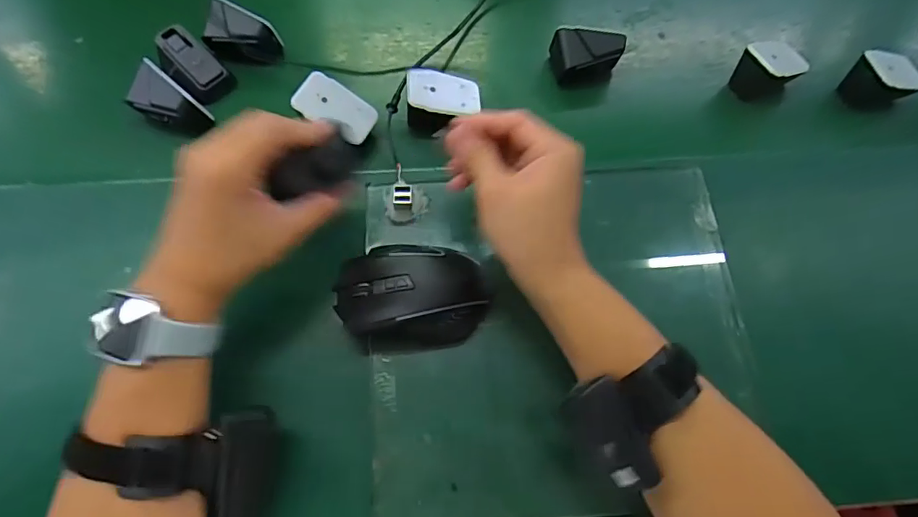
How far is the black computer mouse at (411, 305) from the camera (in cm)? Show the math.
Opposite edges: (335, 298), (490, 298)
True span ≈ 11.8 cm
Span in the image = 490 − 335 = 155 px
Focal length ≈ 520 px
Depth = focal length × true span ÷ span in the image = 520 × 11.8 ÷ 155 = 39.6 cm
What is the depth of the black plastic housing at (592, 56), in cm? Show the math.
Opposite edges: (548, 51), (624, 51)
True span ≈ 7.4 cm
Span in the image = 624 − 548 = 76 px
Depth = focal length × true span ÷ span in the image = 520 × 7.4 ÷ 76 = 50.6 cm
